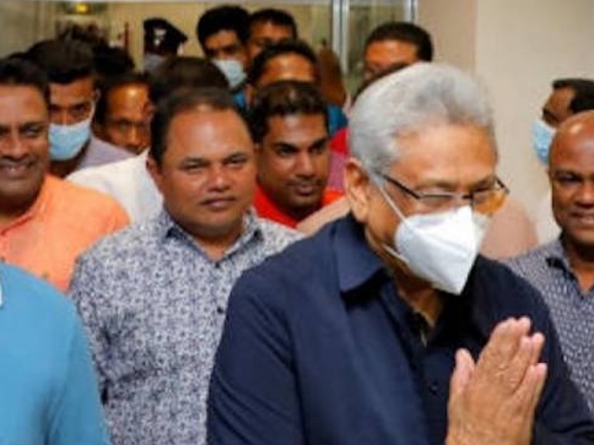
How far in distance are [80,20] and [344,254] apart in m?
6.56

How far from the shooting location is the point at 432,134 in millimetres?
1866

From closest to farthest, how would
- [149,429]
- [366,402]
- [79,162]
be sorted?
[366,402] → [149,429] → [79,162]

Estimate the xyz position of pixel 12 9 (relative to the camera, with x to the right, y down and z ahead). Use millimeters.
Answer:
(-1757, -1323, 8295)

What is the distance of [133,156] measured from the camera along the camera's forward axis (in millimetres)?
4274

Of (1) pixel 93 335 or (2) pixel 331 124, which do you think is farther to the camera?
(2) pixel 331 124

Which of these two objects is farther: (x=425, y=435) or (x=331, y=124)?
(x=331, y=124)

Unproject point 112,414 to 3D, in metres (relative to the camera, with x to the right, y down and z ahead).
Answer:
(-0.38, 0.39, 2.70)

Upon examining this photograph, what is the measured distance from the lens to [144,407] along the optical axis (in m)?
2.63

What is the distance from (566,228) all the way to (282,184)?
0.91 meters

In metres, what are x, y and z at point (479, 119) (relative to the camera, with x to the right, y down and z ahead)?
(0.26, -0.15, 1.89)

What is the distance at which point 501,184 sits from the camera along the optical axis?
2.03 metres

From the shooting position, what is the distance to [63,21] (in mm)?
8241

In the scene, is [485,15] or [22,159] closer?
[22,159]

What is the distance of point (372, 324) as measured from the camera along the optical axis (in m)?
1.87

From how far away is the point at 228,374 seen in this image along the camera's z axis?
186 centimetres

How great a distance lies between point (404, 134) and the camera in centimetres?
187

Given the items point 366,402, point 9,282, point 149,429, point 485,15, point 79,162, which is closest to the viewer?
point 366,402

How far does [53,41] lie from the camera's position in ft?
15.2

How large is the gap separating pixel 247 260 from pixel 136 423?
42 cm

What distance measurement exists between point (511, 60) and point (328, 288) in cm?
421

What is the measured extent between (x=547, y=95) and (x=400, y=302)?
415 centimetres

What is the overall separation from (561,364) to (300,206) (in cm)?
159
